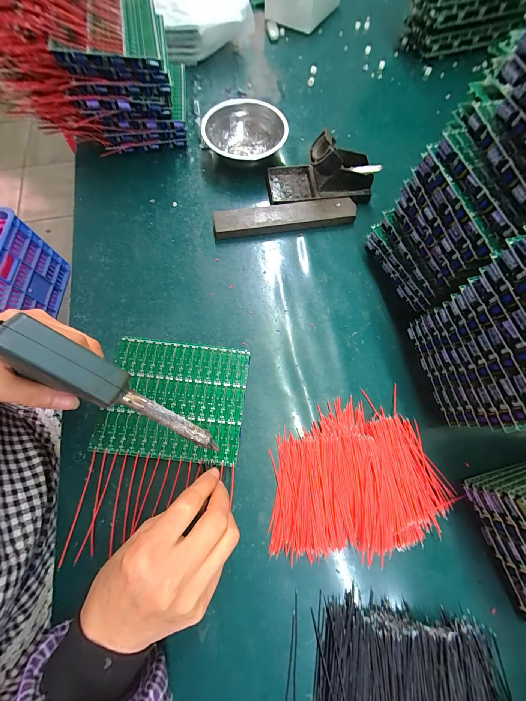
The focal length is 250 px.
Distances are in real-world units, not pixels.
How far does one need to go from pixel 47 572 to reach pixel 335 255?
490 millimetres

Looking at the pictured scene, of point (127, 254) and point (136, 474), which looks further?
point (127, 254)

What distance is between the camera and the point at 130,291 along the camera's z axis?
0.329 meters

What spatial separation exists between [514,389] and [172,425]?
0.911 ft

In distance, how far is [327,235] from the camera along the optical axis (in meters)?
0.369

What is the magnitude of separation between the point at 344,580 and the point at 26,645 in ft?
1.016

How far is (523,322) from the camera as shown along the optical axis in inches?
7.17

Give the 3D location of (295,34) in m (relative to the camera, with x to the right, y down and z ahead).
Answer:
(0.066, -0.651, 0.520)

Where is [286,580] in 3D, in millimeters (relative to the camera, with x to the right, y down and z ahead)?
(22, 216, 237)

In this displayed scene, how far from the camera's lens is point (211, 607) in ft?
0.747

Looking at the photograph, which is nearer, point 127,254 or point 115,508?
point 115,508

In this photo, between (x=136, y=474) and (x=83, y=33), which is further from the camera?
(x=83, y=33)

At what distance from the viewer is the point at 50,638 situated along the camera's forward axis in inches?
7.57

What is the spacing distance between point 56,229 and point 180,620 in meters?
1.482

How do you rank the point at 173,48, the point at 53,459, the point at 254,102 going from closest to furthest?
1. the point at 53,459
2. the point at 254,102
3. the point at 173,48

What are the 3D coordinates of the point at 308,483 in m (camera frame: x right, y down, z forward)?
(0.047, 0.136, 0.258)

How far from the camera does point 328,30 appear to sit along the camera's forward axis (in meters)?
0.543

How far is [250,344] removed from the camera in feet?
1.030

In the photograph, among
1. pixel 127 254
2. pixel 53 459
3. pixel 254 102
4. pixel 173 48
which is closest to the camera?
pixel 53 459

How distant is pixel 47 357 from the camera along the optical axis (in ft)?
0.537

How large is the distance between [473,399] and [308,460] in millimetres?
171

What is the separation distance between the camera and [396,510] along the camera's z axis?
24.3cm

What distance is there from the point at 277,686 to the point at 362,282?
0.420 metres
